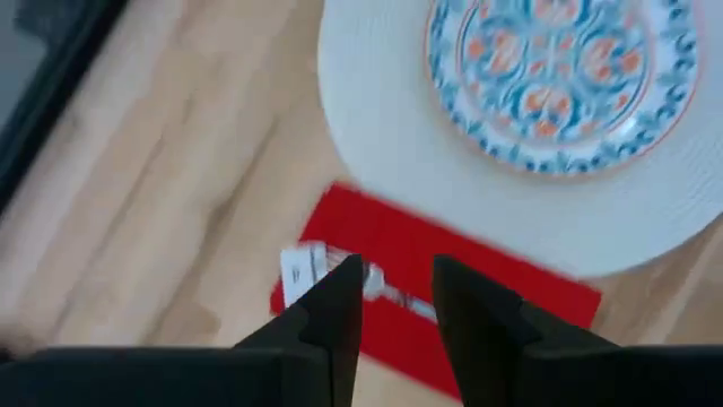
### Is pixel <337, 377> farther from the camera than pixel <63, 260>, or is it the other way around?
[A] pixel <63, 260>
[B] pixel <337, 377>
[A] pixel <63, 260>

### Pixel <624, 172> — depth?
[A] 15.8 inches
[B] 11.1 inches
[B] 11.1 inches

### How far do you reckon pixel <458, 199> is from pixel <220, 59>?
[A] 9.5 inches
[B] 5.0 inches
[A] 9.5 inches

